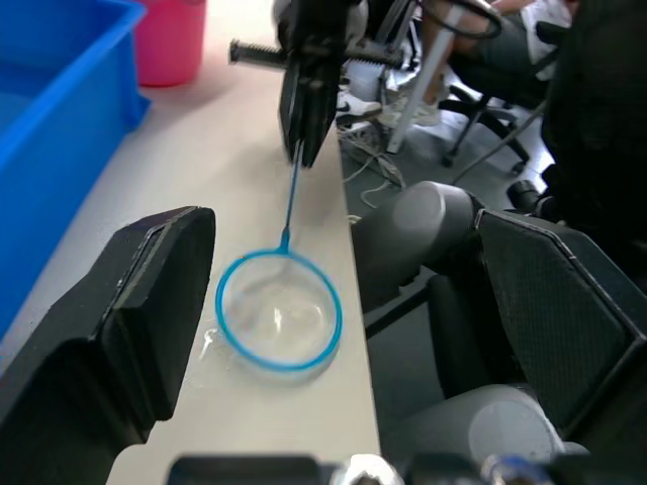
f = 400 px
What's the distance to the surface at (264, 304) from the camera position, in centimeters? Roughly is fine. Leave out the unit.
23

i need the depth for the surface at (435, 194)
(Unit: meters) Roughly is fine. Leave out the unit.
0.43

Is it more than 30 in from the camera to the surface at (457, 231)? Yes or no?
No

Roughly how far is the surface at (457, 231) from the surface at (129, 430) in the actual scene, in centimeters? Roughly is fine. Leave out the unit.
42

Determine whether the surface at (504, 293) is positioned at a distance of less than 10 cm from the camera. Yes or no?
Yes

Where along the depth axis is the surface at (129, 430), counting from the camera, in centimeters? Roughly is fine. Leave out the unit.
6

